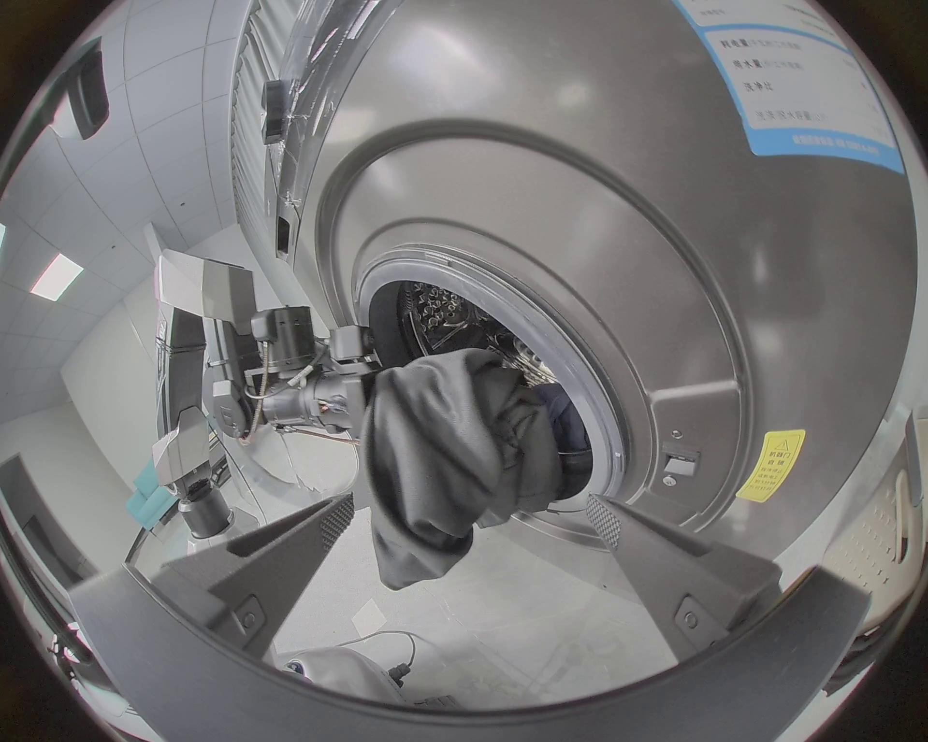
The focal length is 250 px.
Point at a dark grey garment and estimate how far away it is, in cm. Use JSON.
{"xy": [459, 449], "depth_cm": 17.8}
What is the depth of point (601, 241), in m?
0.078
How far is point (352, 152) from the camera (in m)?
0.113
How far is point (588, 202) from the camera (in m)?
0.071
